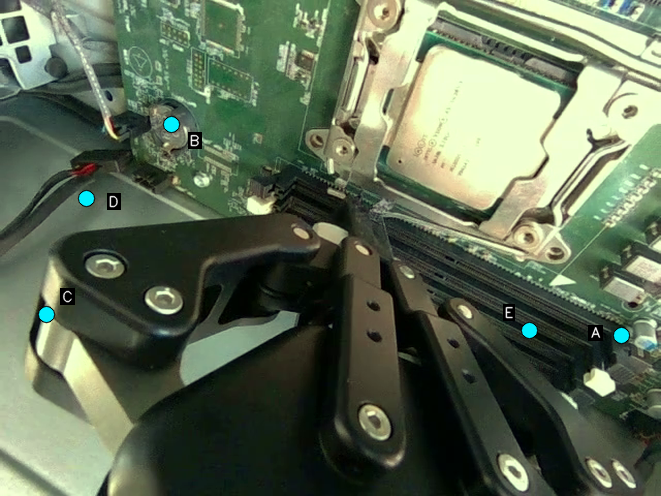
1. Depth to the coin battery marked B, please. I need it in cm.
17.5 centimetres
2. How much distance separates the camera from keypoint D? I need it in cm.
19.9 centimetres
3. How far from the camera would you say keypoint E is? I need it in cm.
16.2 centimetres
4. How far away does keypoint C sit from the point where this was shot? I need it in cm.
7.2 centimetres
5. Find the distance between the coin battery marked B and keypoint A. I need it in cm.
19.3 centimetres
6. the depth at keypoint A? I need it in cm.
14.3 centimetres
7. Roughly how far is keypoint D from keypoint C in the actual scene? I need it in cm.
14.9 centimetres
